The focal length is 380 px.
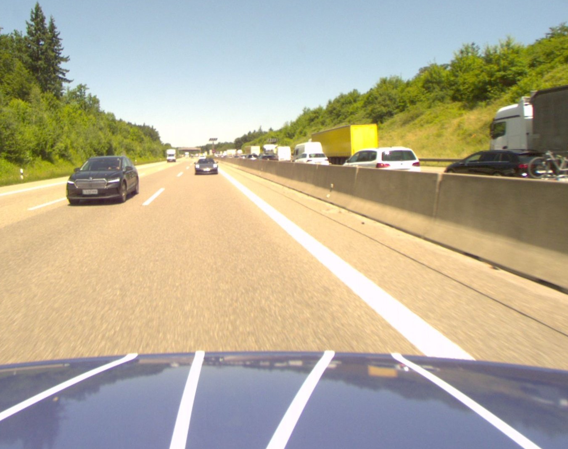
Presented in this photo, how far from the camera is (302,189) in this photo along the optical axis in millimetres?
15457

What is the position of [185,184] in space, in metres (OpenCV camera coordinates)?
(-5.49, -2.11, 20.23)

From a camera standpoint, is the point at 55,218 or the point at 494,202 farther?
the point at 55,218

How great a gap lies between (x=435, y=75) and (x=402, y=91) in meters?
8.98

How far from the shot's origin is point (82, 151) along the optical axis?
47.8m

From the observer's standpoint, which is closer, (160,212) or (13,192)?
(160,212)

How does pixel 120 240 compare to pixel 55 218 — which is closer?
pixel 120 240

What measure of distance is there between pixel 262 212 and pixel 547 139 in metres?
14.4

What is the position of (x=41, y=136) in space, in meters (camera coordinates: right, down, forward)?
(-26.03, -9.05, 35.75)

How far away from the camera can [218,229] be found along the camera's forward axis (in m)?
8.58

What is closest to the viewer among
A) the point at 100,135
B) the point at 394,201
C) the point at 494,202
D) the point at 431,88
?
the point at 494,202

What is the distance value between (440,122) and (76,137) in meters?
49.2

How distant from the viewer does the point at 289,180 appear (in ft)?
58.5

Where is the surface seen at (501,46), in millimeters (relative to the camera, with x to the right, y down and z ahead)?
(25468, -21853, 50259)

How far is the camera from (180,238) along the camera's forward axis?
7.56 m

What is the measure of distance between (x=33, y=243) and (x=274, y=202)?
303 inches

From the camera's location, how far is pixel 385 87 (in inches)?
3027

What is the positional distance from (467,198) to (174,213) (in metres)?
7.23

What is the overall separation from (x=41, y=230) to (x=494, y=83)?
179ft

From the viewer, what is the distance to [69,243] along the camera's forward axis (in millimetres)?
7055

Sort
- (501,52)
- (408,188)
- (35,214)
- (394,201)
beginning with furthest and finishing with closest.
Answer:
(501,52)
(35,214)
(394,201)
(408,188)

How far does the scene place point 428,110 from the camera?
61.4 meters

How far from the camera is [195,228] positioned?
858 cm
